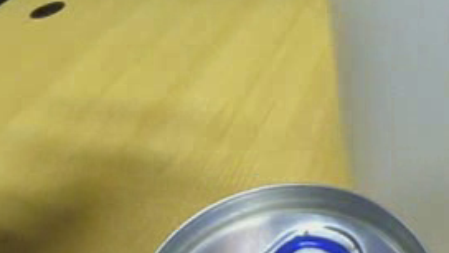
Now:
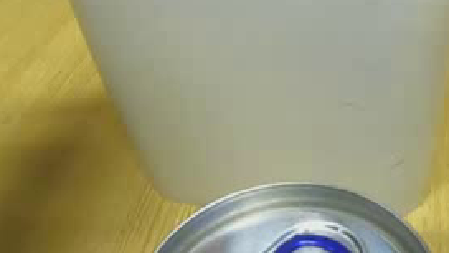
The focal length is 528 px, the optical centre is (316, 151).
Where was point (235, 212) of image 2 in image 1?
on the gripper
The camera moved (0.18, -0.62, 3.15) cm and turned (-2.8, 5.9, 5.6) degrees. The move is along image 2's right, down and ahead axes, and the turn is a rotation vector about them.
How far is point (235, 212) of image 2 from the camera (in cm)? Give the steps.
In image 1: it moves with the camera, so can't triangulate
Depth by eye ≈ 11.4 cm
